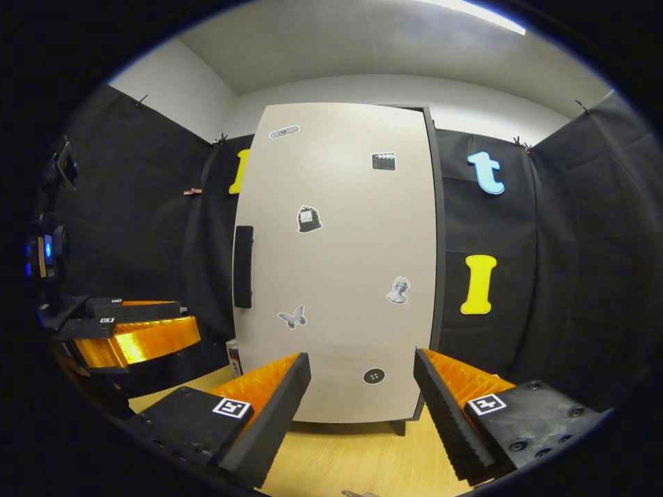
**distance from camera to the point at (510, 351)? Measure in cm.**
72.6 centimeters

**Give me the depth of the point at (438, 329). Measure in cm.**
33.8 centimeters

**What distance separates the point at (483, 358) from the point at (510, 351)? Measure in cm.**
17.0 centimeters

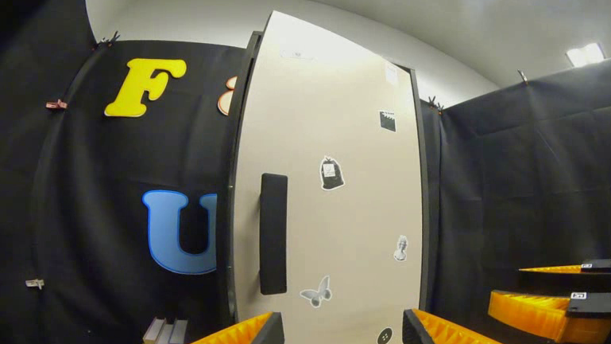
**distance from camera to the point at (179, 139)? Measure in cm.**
84.4 centimeters

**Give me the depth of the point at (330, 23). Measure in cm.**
140.3 centimeters

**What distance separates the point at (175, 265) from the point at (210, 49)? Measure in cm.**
101.8 centimeters

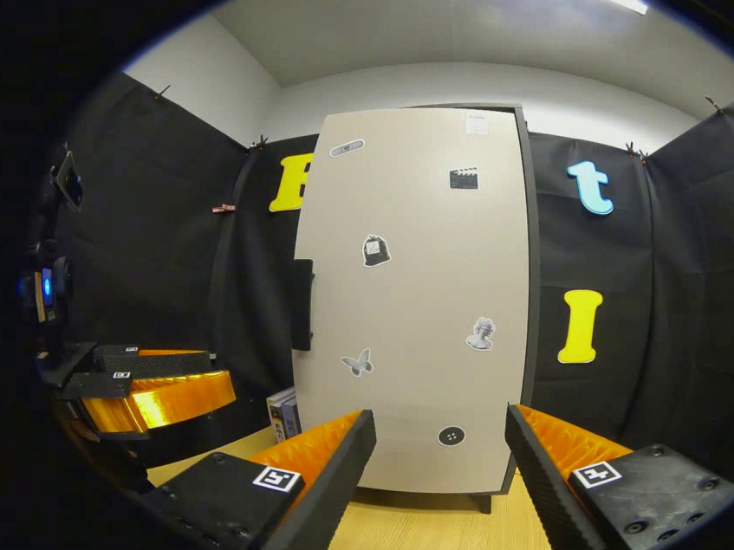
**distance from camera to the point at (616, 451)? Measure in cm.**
5.1 centimeters

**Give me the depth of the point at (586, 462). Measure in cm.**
5.4 centimeters

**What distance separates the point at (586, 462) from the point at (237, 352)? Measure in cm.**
124.3 centimeters

